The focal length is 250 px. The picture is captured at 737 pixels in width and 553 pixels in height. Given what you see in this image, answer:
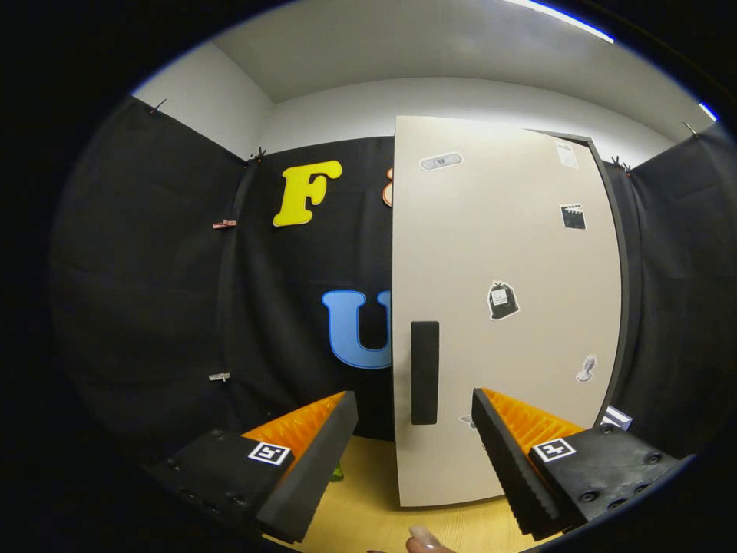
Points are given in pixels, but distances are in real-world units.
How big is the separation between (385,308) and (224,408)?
0.703 m

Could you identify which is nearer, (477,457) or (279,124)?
(477,457)

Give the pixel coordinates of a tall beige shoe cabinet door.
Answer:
[508,253]

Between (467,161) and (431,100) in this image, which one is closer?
(467,161)

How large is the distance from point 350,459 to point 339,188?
885 mm

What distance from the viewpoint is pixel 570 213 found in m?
0.224

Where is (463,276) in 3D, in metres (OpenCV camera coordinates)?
(0.099, -0.001, 0.251)

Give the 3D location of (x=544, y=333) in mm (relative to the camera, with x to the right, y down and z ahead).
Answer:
(192, 72, 221)

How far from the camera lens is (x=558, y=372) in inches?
8.28

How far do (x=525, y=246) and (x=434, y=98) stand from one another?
1009 mm

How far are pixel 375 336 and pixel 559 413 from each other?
0.483 m

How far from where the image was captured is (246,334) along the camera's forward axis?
0.704 meters

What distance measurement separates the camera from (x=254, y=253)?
737 mm

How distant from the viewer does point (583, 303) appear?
0.211 meters

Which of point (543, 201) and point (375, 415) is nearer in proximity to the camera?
point (543, 201)

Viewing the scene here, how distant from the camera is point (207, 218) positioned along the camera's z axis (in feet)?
2.373

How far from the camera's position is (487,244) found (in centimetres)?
24.9

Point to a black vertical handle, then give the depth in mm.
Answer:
(424, 372), 240 mm

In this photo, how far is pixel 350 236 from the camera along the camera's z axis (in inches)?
27.42
